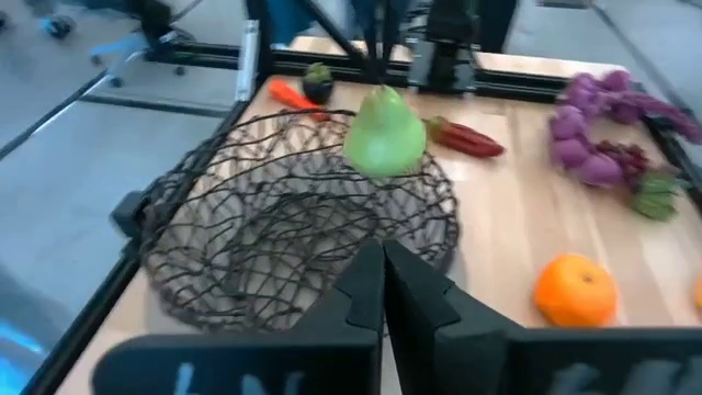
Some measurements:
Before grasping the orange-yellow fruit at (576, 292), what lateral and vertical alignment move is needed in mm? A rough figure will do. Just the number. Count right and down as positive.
(+217, +161)

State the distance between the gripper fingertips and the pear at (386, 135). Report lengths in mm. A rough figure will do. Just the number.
213

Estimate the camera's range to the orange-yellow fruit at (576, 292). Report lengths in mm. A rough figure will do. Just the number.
354

